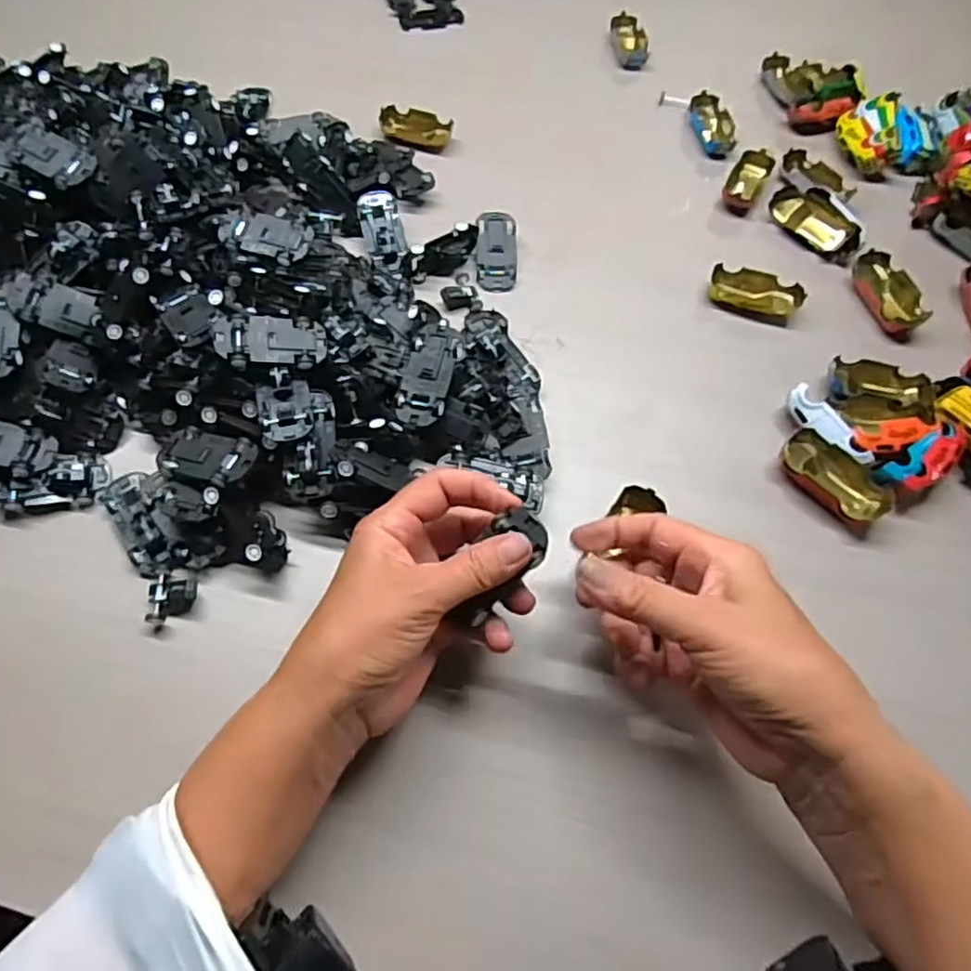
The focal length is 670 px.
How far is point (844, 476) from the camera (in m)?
0.41
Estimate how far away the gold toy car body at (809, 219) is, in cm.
52.4
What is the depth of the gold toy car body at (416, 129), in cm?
58.2
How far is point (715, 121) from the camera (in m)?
0.58
